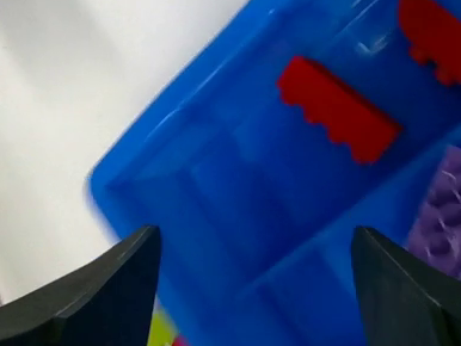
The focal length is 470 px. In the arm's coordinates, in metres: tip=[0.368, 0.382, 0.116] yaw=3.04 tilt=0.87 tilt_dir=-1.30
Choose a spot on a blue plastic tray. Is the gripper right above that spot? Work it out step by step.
Blue plastic tray: pixel (220, 66)
Spot straight below the gripper: (345, 191)
Gap right in the picture ≈ -0.035 m
Gap up in the picture ≈ 0.061 m
Picture right, in the arm's axes = (cos(yaw), sin(yaw)) = (cos(3.04), sin(3.04)) = (-0.995, 0.101)
Picture up, in the arm's axes = (-sin(yaw), cos(yaw)) = (-0.101, -0.995)
Move = gap right · picture right + gap up · picture up = -0.035 · (-0.995, 0.101) + 0.061 · (-0.101, -0.995) = (0.029, -0.064) m
Goal = tip + move = (0.368, 0.382) + (0.029, -0.064) = (0.397, 0.318) m
Distance to move = √(0.029² + (-0.064)²) = 0.070 m
Lined up (within 0.02 m)? 0.070 ≥ 0.02, so no
